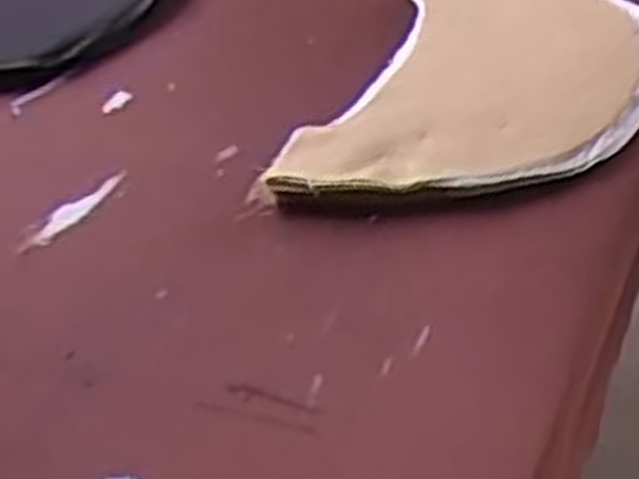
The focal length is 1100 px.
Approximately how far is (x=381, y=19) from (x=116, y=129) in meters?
0.24

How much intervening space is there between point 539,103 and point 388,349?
214mm

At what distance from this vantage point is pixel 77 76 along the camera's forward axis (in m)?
0.85

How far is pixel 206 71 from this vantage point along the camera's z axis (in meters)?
0.85

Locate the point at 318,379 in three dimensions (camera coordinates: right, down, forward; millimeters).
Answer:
(1, 72, 583)

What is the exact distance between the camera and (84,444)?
58.8cm

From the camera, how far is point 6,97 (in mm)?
844

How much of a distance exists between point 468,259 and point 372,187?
0.09 metres

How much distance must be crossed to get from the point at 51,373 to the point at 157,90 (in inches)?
10.98

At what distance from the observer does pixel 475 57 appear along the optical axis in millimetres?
769

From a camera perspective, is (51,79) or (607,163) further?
(51,79)

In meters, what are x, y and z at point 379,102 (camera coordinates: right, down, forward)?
(0.041, -0.092, 0.740)

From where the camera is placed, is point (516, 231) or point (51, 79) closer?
point (516, 231)

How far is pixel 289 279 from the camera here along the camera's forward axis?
2.115 ft

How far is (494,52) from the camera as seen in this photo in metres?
0.77

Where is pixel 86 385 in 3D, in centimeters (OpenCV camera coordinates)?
(-11.7, 7.5, 61.0)

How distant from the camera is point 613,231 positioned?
2.009 feet

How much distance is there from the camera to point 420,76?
75.8cm

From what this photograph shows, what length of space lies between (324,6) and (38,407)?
1.380ft

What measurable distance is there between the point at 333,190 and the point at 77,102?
9.74 inches
